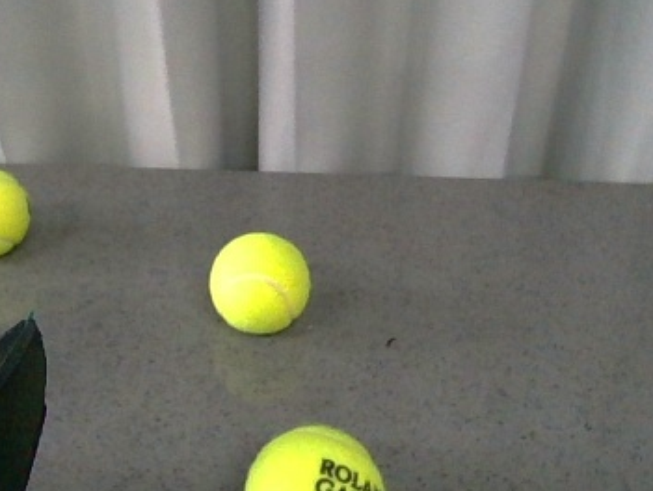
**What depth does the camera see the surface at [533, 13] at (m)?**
Close to 0.629 meters.

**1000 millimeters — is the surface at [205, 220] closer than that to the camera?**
yep

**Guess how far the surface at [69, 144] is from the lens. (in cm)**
Somewhere near 71.8 centimeters.

